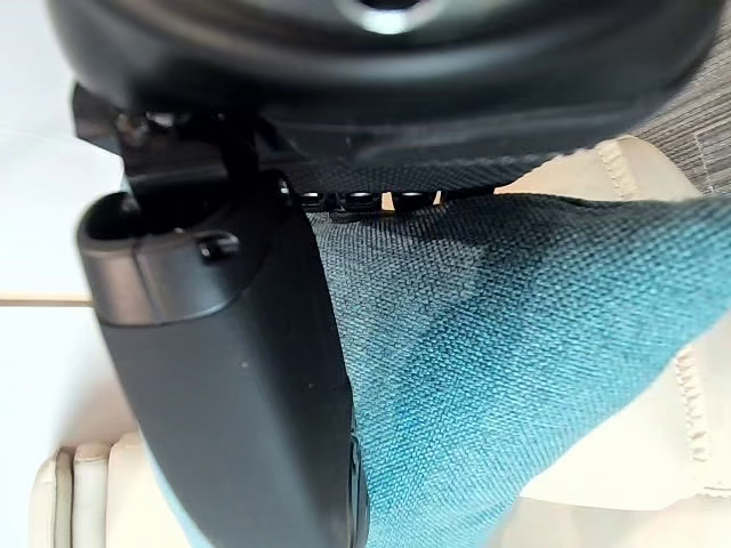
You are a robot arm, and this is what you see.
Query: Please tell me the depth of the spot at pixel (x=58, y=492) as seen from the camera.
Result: 57 centimetres
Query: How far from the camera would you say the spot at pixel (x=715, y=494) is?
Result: 20 centimetres
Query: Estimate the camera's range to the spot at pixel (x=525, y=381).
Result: 9 centimetres
